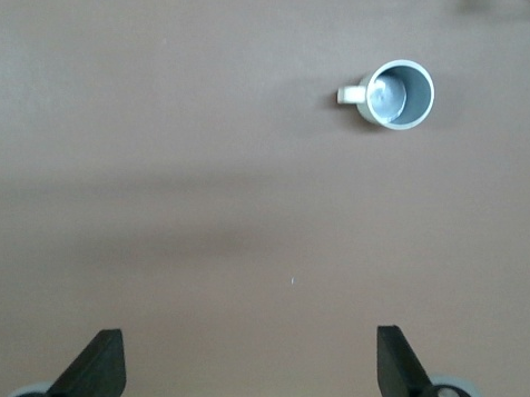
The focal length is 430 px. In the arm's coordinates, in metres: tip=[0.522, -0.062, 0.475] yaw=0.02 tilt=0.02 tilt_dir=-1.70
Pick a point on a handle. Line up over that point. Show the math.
Handle: at (349, 95)
Spot straight below the gripper: (271, 175)
Error right in the image ~ 0.101 m
Error up in the image ~ 0.111 m
Image right, in the arm's axes = (cos(yaw), sin(yaw)) = (cos(0.02), sin(0.02)) = (1.000, 0.020)
Image up, in the arm's axes = (-sin(yaw), cos(yaw)) = (-0.020, 1.000)
Move = error right * image right + error up * image up = 0.101 * (1.000, 0.020) + 0.111 * (-0.020, 1.000) = (0.099, 0.113) m
Goal = tip + move = (0.522, -0.062) + (0.099, 0.113) = (0.621, 0.051) m
Length of the move = sqrt(0.099**2 + 0.113**2) = 0.150 m
Lined up to begin with (within 0.02 m)? 0.150 >= 0.02, so no
